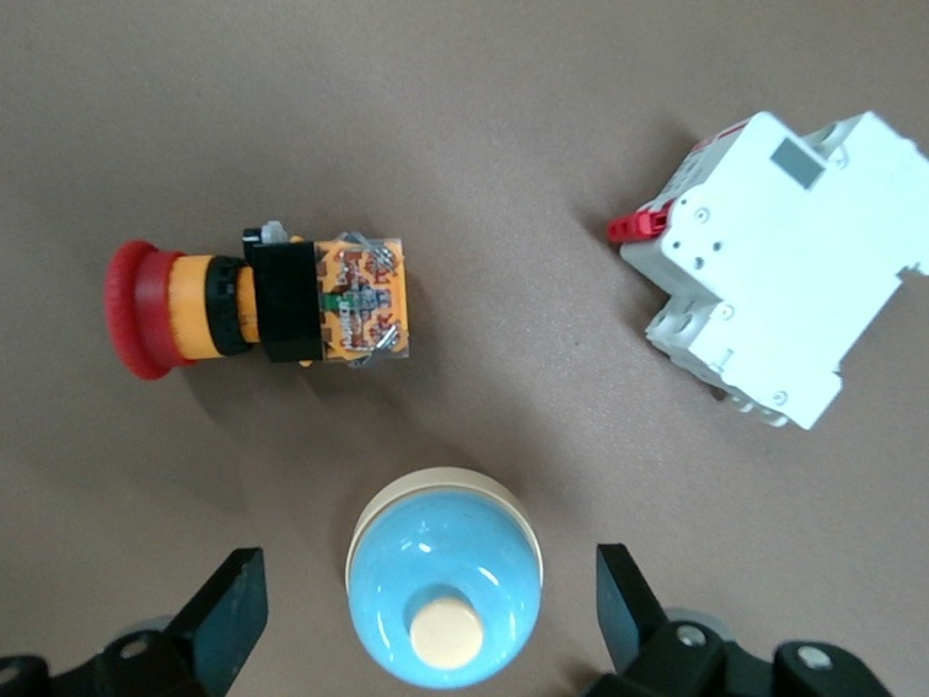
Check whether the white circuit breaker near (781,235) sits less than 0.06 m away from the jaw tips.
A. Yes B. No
B. No
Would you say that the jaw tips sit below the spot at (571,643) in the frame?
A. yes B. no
B. no
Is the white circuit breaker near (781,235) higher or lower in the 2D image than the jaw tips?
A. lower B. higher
B. higher
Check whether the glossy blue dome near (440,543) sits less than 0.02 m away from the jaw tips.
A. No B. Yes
B. Yes
